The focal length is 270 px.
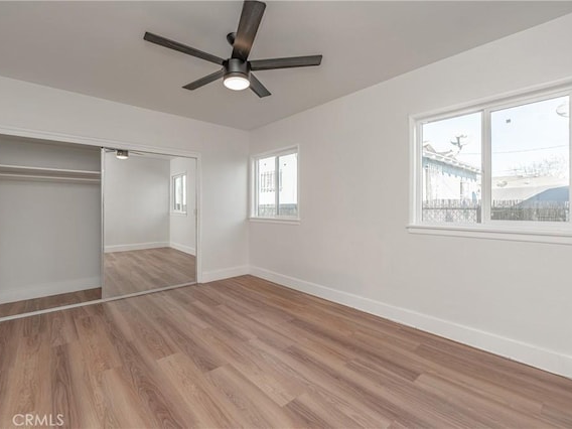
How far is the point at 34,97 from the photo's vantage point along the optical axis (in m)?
2.87

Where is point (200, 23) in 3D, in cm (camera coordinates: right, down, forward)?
(-65, -144, 199)

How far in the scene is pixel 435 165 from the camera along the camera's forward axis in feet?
9.02

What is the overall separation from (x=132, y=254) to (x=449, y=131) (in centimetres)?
441

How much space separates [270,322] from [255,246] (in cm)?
201

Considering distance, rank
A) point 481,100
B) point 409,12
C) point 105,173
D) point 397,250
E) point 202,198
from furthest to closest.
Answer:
1. point 202,198
2. point 105,173
3. point 397,250
4. point 481,100
5. point 409,12

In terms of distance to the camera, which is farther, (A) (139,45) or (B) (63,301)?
(B) (63,301)

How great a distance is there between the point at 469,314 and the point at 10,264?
5193 mm

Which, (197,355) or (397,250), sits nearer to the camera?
(197,355)

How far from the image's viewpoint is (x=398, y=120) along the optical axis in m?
2.86

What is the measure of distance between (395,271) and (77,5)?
11.5ft

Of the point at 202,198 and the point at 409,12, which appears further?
the point at 202,198

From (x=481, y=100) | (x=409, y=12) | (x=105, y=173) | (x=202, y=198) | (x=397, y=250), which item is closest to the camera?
(x=409, y=12)

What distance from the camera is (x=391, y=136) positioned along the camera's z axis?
2920 millimetres

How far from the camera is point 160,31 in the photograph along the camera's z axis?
208cm

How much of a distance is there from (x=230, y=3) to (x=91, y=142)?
257 cm

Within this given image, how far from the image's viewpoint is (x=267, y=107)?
3656 millimetres

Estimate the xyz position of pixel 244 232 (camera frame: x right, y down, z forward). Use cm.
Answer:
(-77, 32, 482)

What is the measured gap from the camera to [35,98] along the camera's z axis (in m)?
2.87

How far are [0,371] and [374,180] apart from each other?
3.65 metres

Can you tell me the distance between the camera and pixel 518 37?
218 centimetres

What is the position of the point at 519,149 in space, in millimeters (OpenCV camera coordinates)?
(1908, -534, 2278)

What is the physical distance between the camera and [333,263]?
349 cm
